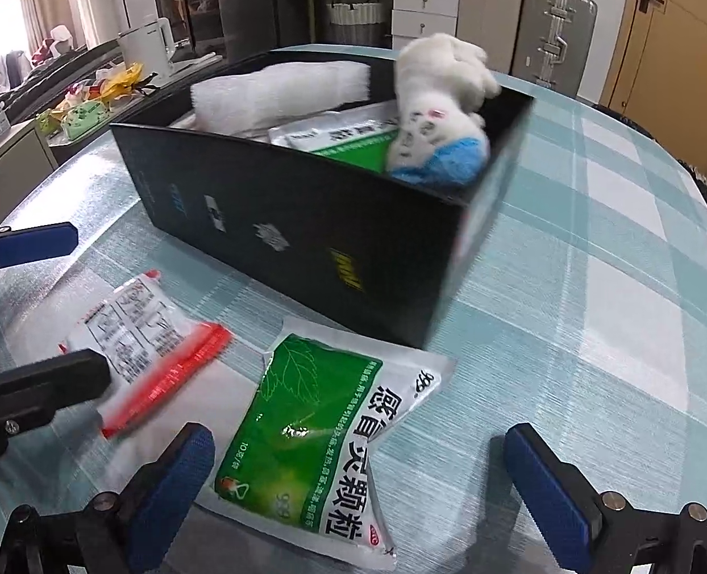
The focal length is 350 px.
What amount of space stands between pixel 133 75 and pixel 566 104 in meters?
0.972

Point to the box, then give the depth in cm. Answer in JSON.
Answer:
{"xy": [321, 221], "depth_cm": 10.3}

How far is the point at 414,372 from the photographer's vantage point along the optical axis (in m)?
0.115

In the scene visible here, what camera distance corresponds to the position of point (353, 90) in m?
0.164

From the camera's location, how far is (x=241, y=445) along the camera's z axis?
0.101m

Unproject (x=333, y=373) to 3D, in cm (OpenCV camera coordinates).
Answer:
(-0.7, 2.9, 11.4)

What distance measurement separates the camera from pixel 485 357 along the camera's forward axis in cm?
13.0

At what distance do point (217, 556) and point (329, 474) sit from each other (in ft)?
0.165

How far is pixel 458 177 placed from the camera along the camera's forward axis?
0.319 feet

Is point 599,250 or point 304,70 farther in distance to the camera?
point 599,250

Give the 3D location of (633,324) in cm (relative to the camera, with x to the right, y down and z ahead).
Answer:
(14.5, 1.4, 13.8)

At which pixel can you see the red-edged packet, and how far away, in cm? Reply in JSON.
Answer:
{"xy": [145, 335], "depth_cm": 11.3}

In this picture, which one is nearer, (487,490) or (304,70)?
(487,490)

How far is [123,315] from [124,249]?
3.29 inches

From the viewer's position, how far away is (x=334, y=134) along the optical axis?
0.143 metres

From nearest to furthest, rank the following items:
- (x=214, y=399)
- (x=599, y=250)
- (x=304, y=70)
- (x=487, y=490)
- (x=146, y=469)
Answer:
1. (x=146, y=469)
2. (x=487, y=490)
3. (x=214, y=399)
4. (x=304, y=70)
5. (x=599, y=250)

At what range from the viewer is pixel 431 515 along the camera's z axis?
0.302 ft

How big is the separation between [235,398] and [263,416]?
0.019 meters

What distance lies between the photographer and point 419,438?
0.110 m

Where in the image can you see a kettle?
(148,45)
